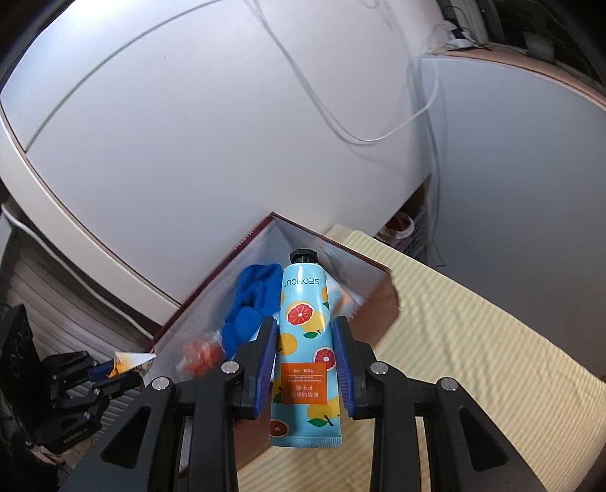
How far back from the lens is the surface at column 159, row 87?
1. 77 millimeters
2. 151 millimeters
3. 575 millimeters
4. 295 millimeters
2

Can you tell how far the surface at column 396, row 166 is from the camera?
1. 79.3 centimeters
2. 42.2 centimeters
2

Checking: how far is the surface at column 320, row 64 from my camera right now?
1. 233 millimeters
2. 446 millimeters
1

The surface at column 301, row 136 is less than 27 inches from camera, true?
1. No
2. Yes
2

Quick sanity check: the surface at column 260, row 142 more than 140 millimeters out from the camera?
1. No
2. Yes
2

